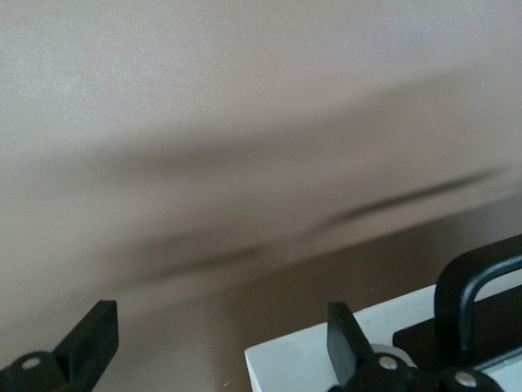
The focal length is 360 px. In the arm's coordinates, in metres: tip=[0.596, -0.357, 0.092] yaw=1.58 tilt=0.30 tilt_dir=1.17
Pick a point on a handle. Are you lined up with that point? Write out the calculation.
Handle: pixel (474, 286)
Going straight down, the gripper lands at: (194, 233)
Error right in the image ≈ 0.092 m
Error up in the image ≈ 0.020 m (measured parallel to the ground, though from here the point appears below the landing spot)
Image right, in the arm's axes = (cos(yaw), sin(yaw)) = (cos(1.58), sin(1.58)) = (-0.009, 1.000)
Image up, in the arm's axes = (-sin(yaw), cos(yaw)) = (-1.000, -0.009)
Move = error right × image right + error up × image up = 0.092 × (-0.009, 1.000) + 0.020 × (-1.000, -0.009) = (-0.021, 0.092) m
New position = tip + move = (0.596, -0.357) + (-0.021, 0.092) = (0.575, -0.265) m
Distance to move = √((-0.021)² + 0.092²) = 0.094 m
Lined up (within 0.02 m)? 0.094 ≥ 0.02, so no
